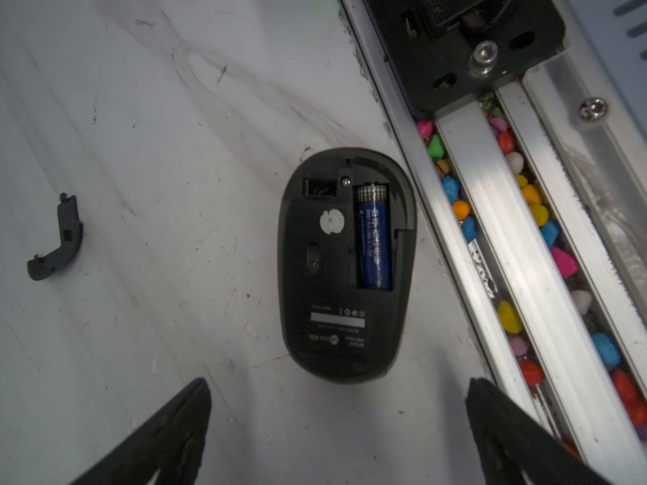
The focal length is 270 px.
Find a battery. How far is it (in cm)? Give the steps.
Location: (373, 251)
Opposite edges: (358, 237), (389, 236)
Size in the image = sqrt((389 - 358)^2 + (237 - 236)^2) = 31 px
True size ≈ 1.2 cm
Distance from the camera = focal length * true size / size in the image = 270 * 1.2 / 31 = 10.5 cm
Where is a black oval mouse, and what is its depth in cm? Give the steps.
Location: (346, 224)
Opposite edges: (278, 264), (412, 266)
Size in the image = sqrt((412 - 278)^2 + (266 - 264)^2) = 134 px
True size ≈ 5.7 cm
Distance from the camera = focal length * true size / size in the image = 270 * 5.7 / 134 = 11.5 cm
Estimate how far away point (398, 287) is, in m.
0.110
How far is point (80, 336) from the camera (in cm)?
19.1
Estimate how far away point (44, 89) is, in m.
0.230
